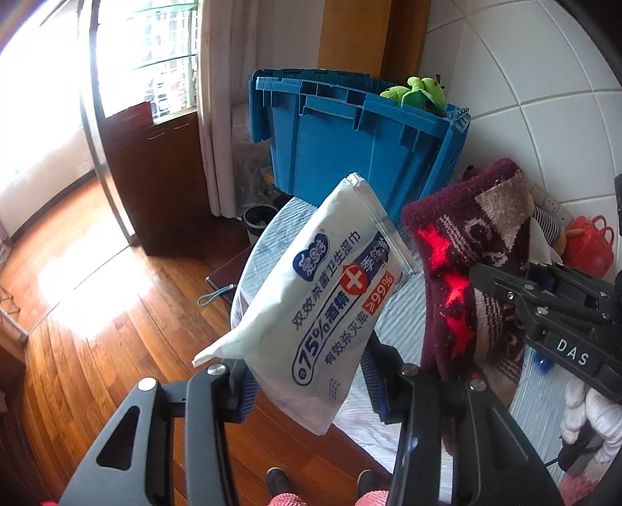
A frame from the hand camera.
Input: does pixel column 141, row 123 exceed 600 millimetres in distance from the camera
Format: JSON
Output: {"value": true}
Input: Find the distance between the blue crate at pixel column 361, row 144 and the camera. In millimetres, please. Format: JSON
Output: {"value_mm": 374}
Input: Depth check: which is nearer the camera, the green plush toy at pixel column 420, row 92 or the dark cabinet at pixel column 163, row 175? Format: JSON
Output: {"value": "green plush toy"}
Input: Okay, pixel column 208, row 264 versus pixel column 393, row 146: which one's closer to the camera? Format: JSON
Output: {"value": "pixel column 393, row 146"}
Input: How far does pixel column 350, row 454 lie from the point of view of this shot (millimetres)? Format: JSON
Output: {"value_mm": 740}
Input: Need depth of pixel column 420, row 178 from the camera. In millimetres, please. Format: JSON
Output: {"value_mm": 354}
